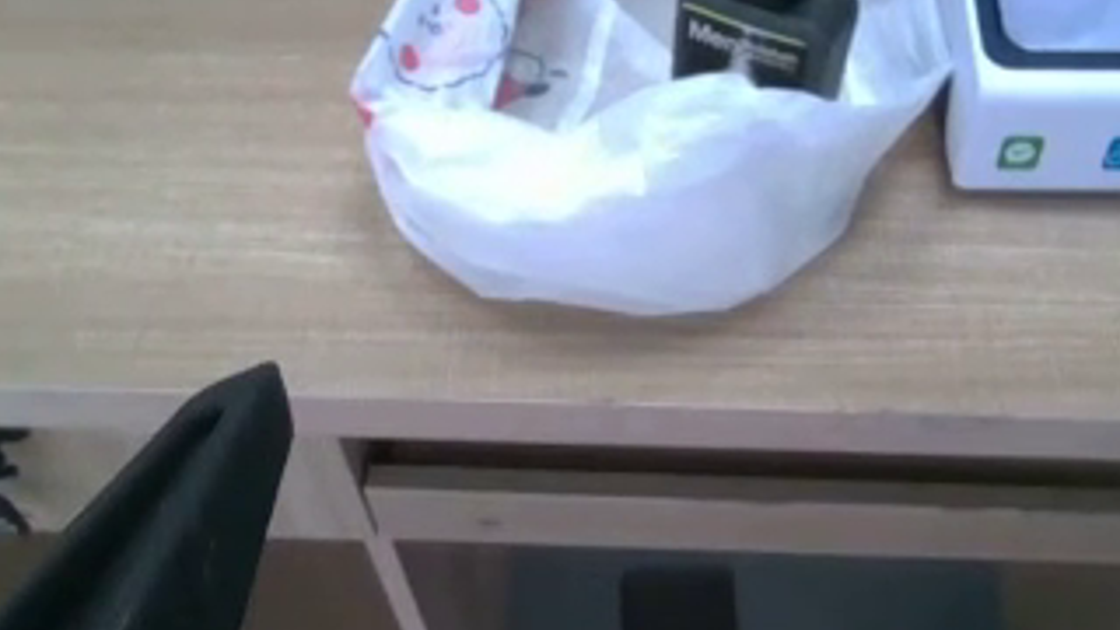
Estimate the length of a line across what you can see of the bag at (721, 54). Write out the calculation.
Physical span ≈ 24.5 cm
Edges: (369, 54), (946, 54)
Span in the image = 946 - 369 = 577 px
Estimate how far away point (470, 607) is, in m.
0.89
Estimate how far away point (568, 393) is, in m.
0.45
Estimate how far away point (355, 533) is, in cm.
57.3
